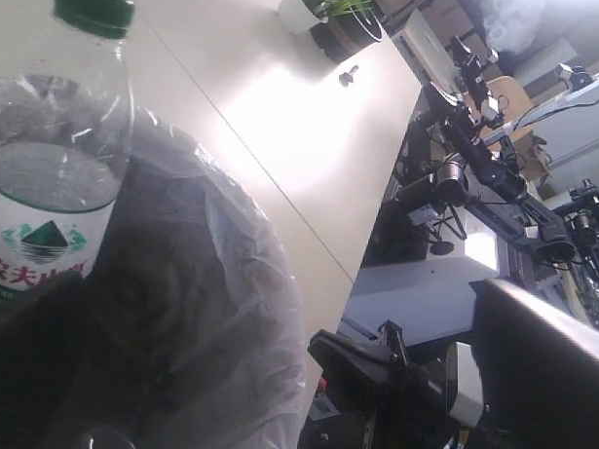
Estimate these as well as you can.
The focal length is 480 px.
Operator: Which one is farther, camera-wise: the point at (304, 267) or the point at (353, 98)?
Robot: The point at (353, 98).
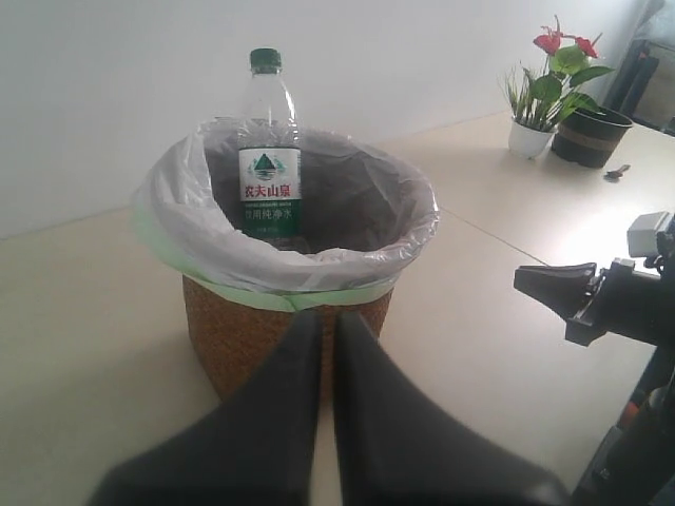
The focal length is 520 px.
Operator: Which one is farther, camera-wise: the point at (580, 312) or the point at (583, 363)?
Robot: The point at (583, 363).
